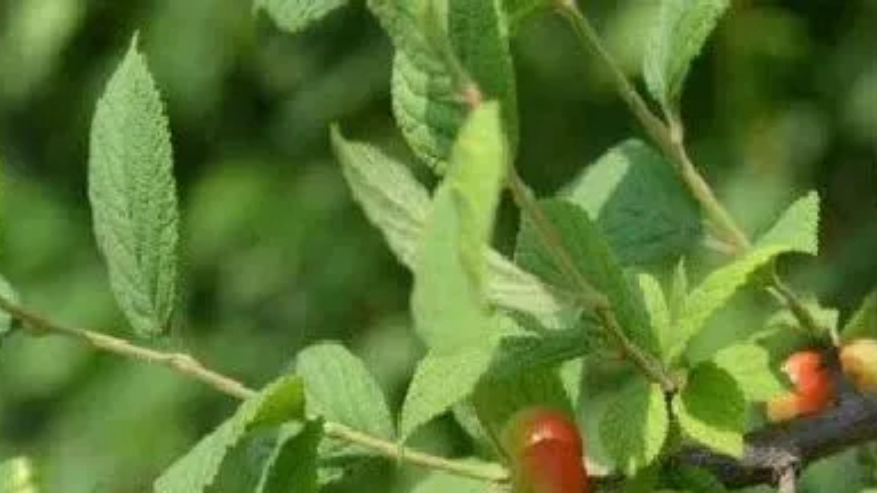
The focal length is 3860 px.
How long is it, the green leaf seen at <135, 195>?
I'd say 3.9 cm.
